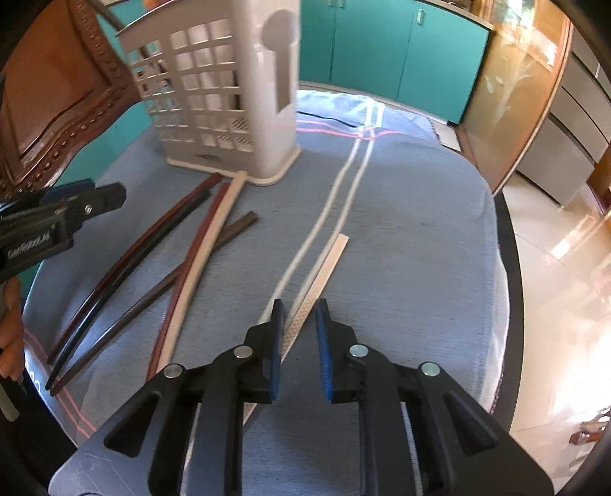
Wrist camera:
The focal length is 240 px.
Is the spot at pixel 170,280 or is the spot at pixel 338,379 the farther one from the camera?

the spot at pixel 170,280

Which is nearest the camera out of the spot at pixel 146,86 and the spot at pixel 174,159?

the spot at pixel 146,86

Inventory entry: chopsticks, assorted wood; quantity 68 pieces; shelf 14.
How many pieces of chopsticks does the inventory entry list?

68 pieces

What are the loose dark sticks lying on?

A grey-blue cloth

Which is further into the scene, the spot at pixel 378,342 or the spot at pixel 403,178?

the spot at pixel 403,178

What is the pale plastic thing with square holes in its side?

A utensil basket

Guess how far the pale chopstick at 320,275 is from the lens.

13.8 centimetres

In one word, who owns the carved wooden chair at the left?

Can't tell

